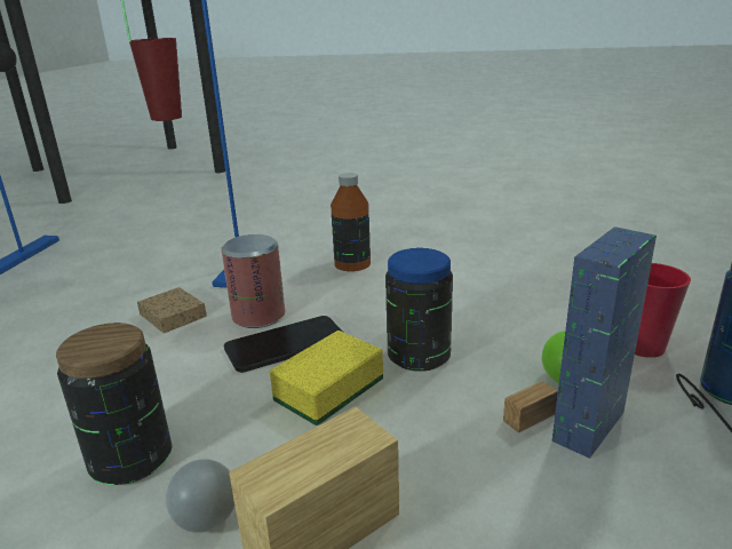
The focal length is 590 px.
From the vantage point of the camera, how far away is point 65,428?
613 mm

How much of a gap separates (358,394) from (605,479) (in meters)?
0.257

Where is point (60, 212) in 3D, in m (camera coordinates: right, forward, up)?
(-0.670, 1.282, 0.136)

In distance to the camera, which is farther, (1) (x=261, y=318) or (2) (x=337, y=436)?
(1) (x=261, y=318)

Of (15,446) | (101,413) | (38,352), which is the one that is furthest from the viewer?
(38,352)

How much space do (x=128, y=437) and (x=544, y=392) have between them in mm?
396

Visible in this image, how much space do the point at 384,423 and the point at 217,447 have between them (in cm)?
16.8

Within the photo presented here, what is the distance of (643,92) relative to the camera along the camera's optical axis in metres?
2.492

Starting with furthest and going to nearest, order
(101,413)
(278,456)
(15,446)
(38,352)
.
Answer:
(38,352) → (15,446) → (101,413) → (278,456)

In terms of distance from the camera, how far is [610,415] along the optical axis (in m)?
0.560

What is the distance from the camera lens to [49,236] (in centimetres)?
111.0

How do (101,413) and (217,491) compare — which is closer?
(217,491)

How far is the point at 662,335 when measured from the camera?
67.5 cm

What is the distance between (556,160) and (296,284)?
914mm

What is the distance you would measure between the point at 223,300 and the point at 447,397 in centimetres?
39.0

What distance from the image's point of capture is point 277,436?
1.933 ft

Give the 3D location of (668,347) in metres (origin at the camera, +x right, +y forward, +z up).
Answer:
(0.367, 0.709, -0.088)

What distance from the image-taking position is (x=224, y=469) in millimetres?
484

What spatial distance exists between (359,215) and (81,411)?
1.690 ft

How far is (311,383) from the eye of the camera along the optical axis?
0.600 m

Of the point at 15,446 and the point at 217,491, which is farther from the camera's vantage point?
the point at 15,446

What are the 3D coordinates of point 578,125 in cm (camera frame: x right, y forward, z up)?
(69.5, 191.8, 48.9)

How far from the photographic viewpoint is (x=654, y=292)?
647mm
